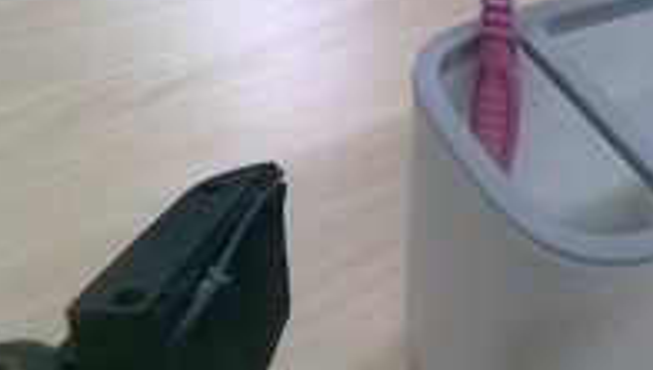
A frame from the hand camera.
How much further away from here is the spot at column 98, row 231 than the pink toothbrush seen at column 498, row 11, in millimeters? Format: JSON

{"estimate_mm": 113}

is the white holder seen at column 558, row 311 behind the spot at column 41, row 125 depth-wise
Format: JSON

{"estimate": false}

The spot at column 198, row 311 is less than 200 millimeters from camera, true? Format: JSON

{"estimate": true}

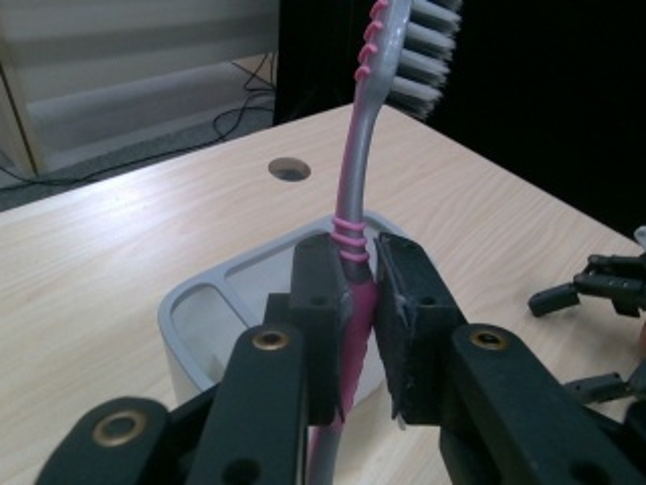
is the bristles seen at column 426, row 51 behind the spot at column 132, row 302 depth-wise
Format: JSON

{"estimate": false}

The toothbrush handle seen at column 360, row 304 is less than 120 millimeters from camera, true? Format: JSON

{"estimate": true}

